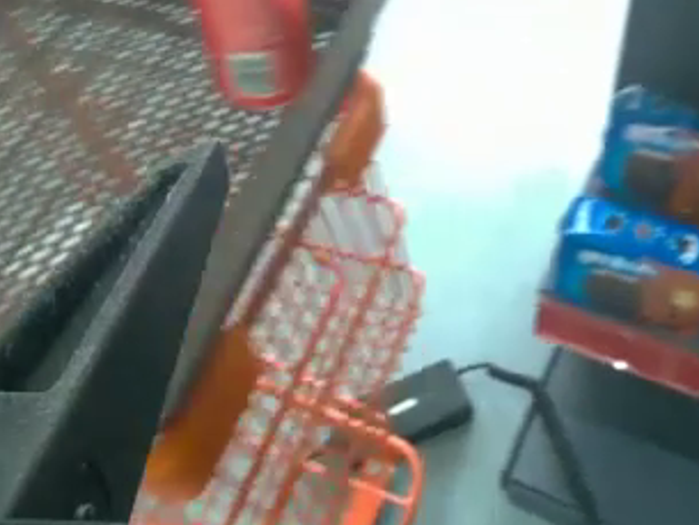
Measured in 3D, the distance from the spot at pixel (x=319, y=97) to the spot at pixel (x=608, y=429) is twenty-eight inches.
For the spot at pixel (x=234, y=223) versus the spot at pixel (x=278, y=76), the deeper object is the spot at pixel (x=278, y=76).
From the viewpoint of this photo, the spot at pixel (x=319, y=97) is fourteen inches away.
Between the spot at pixel (x=585, y=306) and the spot at pixel (x=53, y=26), the one that lies farther from the camera is the spot at pixel (x=585, y=306).
